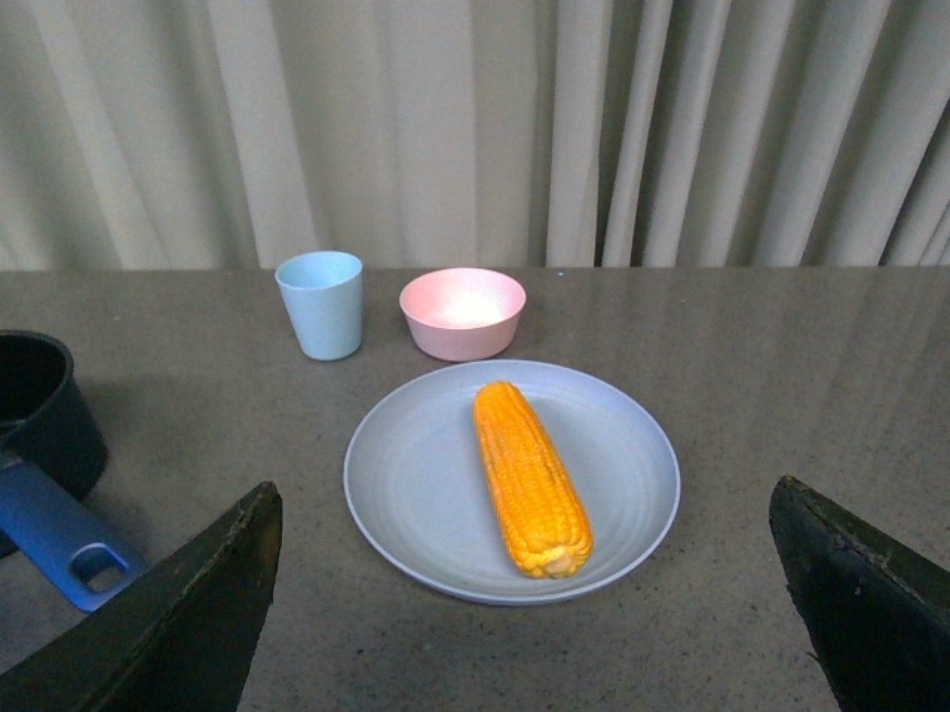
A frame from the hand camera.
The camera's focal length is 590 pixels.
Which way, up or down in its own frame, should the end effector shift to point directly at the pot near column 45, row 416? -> Down.
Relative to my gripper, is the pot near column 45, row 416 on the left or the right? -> Left.
